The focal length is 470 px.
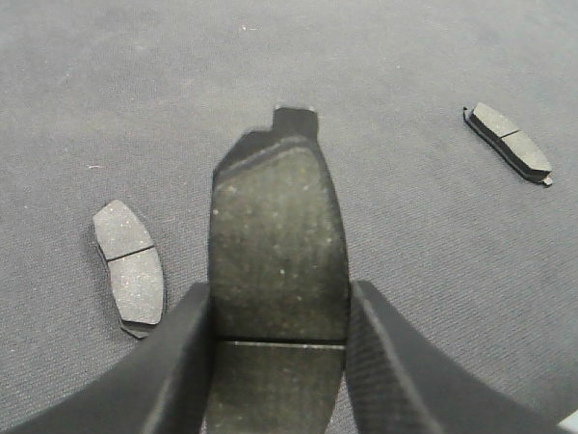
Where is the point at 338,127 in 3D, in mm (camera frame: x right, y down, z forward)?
(48, -86, 454)

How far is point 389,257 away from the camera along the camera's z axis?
37.5 cm

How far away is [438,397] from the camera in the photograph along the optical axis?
0.231 ft

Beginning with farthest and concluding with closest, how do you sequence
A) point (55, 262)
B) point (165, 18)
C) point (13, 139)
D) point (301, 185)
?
point (165, 18) → point (13, 139) → point (55, 262) → point (301, 185)

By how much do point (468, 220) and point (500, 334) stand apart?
0.331 ft

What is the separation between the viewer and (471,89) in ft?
1.740

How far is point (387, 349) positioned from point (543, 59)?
0.635 meters

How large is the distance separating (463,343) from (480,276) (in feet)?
0.205

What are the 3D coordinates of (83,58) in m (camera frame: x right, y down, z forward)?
(-0.197, -0.152, 0.449)

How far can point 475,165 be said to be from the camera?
455mm

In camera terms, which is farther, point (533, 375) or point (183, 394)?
point (533, 375)

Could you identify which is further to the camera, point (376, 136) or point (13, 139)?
point (376, 136)

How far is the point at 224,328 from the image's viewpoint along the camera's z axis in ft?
0.366

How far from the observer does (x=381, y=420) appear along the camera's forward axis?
0.085 meters

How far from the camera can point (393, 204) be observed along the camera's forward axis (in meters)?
0.408

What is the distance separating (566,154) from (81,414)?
534 millimetres

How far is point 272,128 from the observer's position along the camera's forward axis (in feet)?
0.365

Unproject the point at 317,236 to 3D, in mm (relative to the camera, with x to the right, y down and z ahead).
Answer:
(6, 4, 108)

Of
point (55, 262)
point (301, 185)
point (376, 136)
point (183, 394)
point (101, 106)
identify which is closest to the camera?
point (183, 394)

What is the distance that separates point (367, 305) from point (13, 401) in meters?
0.256

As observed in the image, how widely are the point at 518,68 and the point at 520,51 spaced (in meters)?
0.042

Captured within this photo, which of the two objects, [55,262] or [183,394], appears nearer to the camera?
[183,394]

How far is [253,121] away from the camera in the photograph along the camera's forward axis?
0.439 m
